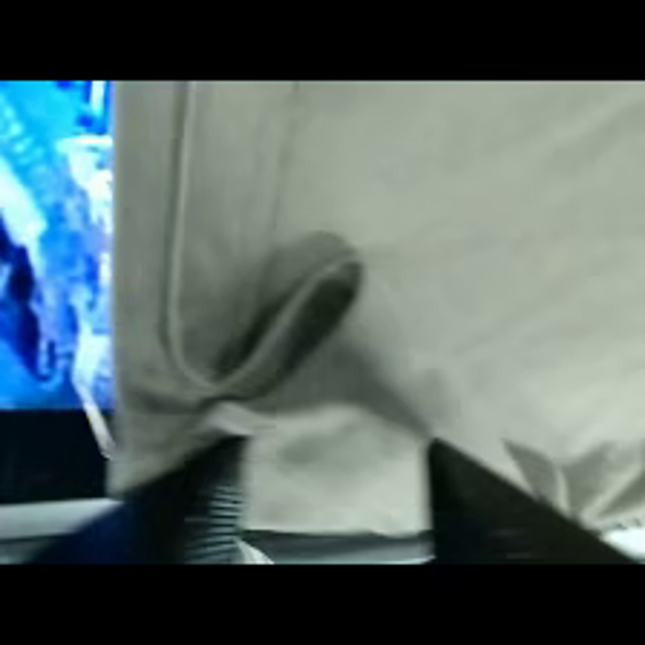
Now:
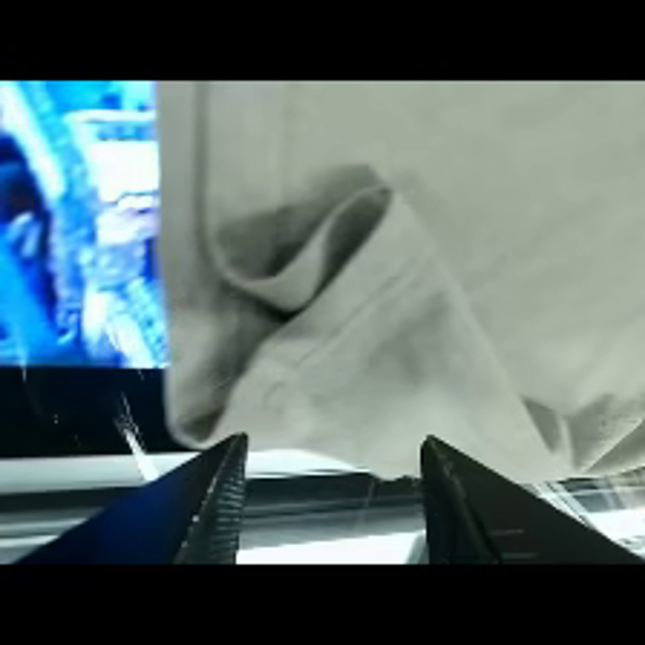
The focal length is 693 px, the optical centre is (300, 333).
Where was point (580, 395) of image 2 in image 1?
[580, 449]
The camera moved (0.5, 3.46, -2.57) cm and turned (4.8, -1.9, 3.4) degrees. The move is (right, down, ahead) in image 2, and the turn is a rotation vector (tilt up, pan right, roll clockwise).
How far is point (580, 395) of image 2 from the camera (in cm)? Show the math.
In image 1: (580, 449)
Lens distortion: small
Corrected for the turn = (580, 449) rotated by (-4.8, 1.9, -3.4) degrees = (621, 494)
Disparity in y = 494 − 395 = 99 px
Pixels from centre = 494 − 333 = 161 px
Depth = (focal length × move down − pixels from centre × move ahead) / disparity = (693 × 3.46 − 161 × (-2.57)) / 99 = (2397.78 − (-413.77)) / 99 = 2811.55 / 99 = 28.4 cm
